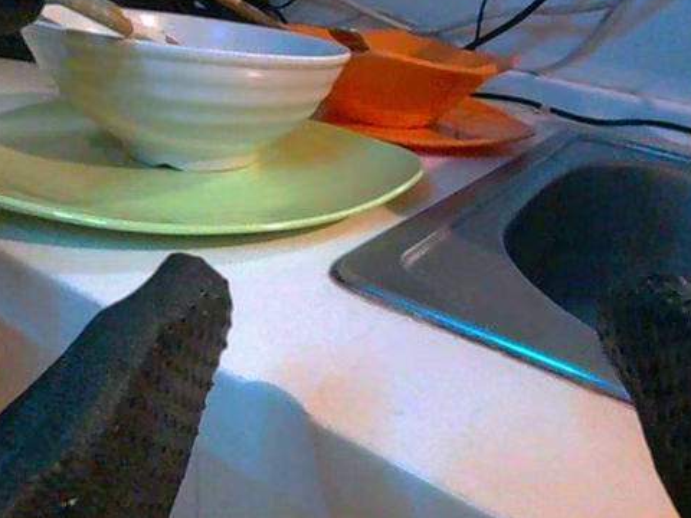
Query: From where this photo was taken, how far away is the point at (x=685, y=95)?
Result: 51.2 centimetres
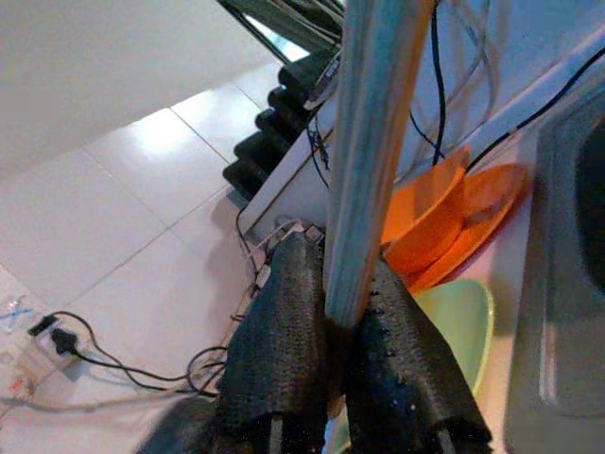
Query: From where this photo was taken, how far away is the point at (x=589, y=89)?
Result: 40.0 centimetres
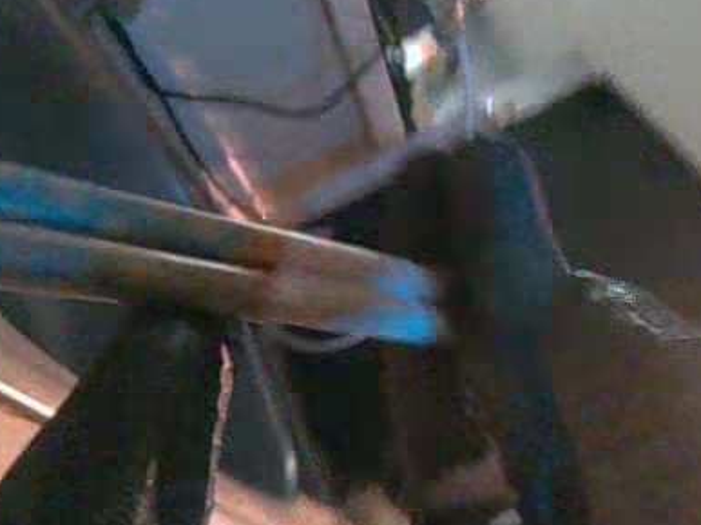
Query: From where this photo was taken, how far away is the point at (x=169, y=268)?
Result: 8.2 centimetres
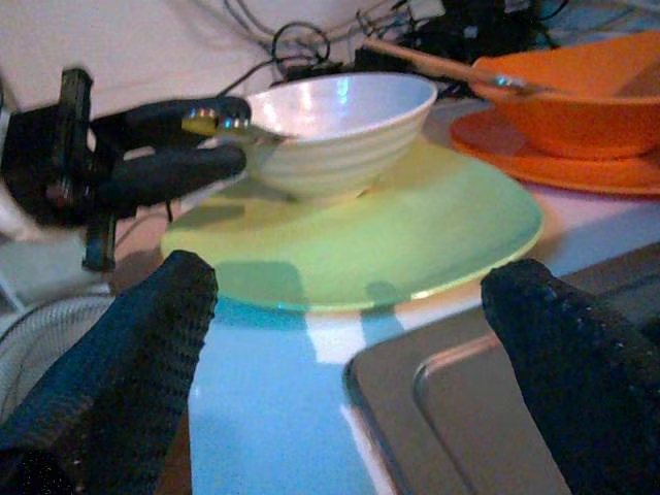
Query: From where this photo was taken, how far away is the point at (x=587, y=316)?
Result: 7.0 centimetres
